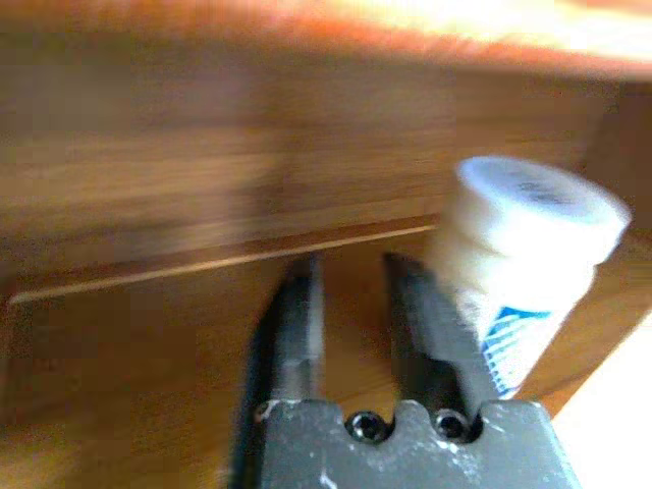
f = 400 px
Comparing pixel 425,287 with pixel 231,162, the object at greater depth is pixel 231,162.
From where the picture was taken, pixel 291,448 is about 5.4 cm away.
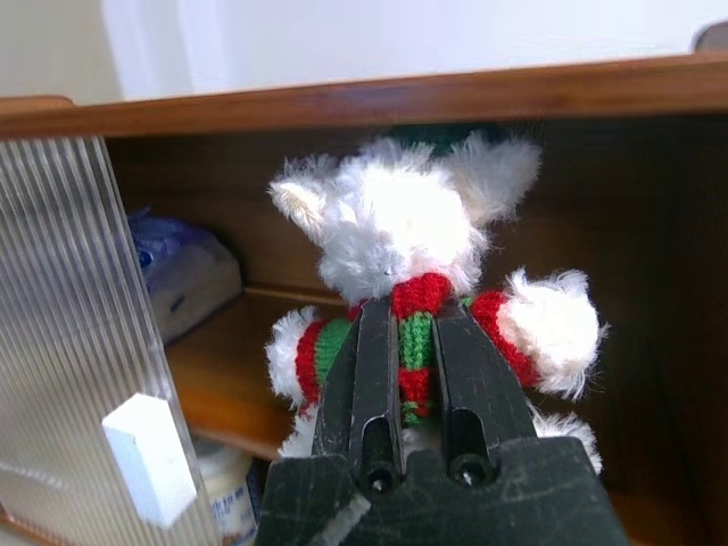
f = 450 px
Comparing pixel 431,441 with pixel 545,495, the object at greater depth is pixel 431,441.
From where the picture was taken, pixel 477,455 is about 6.8 cm away.
